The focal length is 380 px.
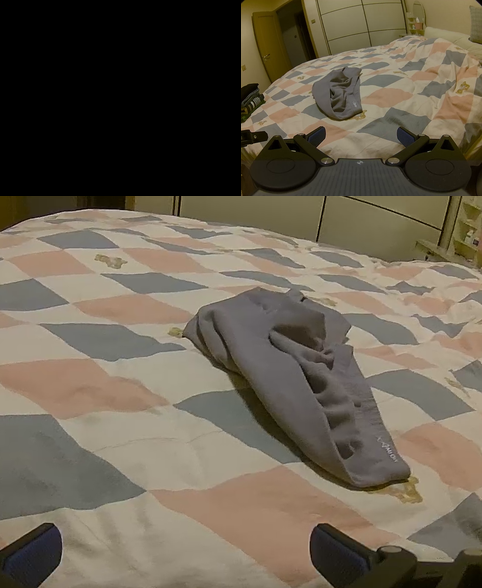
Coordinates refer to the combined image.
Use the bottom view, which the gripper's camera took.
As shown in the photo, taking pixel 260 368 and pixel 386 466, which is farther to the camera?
pixel 260 368

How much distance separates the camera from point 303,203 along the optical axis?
2.107m

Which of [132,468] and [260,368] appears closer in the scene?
[132,468]

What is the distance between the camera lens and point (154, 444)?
0.358 m

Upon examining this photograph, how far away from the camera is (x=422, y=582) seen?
0.263 ft

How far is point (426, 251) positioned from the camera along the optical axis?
1.958 meters

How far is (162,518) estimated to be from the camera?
11.05 inches

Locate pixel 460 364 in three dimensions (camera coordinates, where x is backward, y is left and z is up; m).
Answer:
(-0.720, -0.473, 0.070)

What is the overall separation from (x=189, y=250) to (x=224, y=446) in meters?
0.772

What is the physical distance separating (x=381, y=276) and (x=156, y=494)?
3.729 ft

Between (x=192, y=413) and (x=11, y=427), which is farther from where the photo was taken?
(x=192, y=413)

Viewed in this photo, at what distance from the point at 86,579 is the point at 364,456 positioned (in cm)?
29.5

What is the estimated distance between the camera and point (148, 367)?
18.70 inches

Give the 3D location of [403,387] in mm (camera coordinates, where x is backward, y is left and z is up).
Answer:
(-551, -249, 12)

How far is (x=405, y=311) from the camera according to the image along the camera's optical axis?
924mm

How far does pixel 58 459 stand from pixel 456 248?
2448 mm

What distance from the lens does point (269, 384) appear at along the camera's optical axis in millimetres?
422
